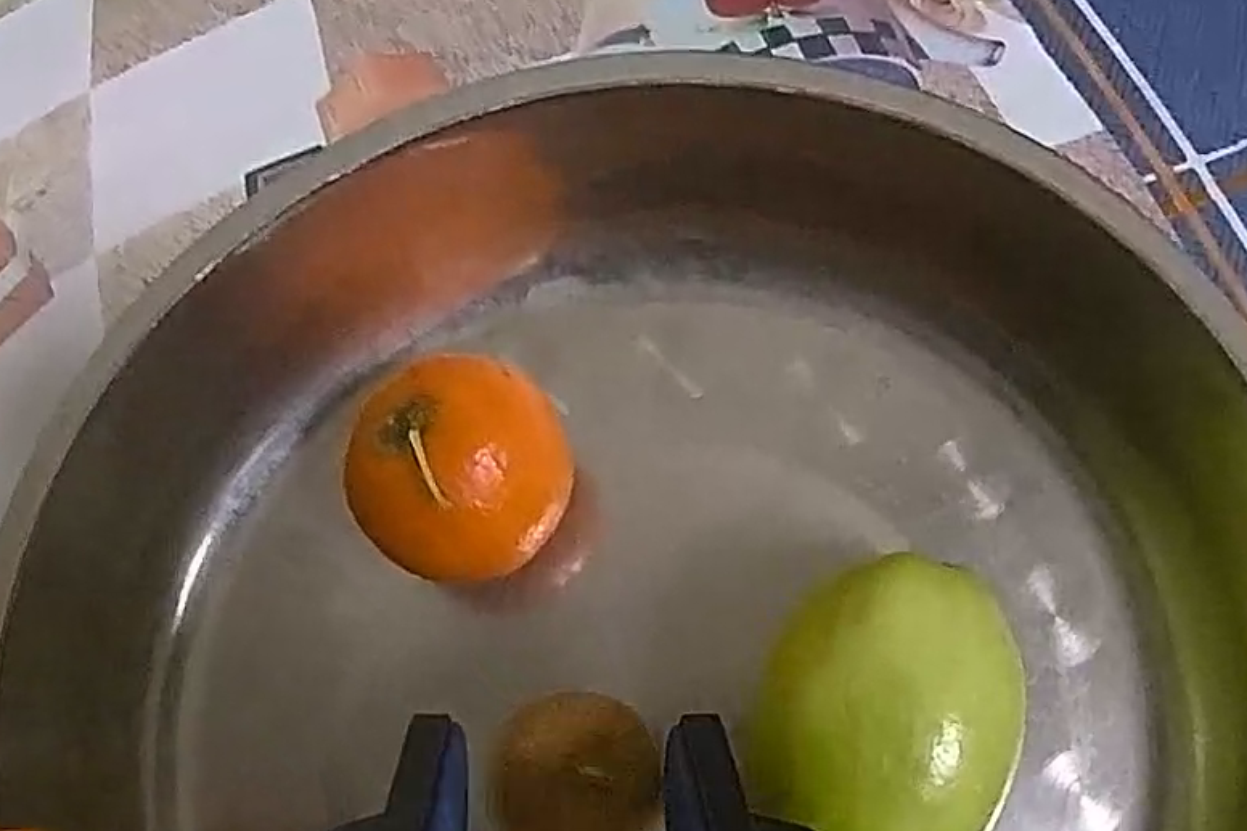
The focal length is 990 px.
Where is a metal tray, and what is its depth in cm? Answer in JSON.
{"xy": [823, 320], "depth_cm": 17.1}
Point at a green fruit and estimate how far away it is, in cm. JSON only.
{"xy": [886, 725], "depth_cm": 11.9}
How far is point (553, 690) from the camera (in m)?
0.17
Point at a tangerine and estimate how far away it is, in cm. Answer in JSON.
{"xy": [458, 457], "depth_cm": 14.7}
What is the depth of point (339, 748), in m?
0.17
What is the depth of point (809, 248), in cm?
17.0
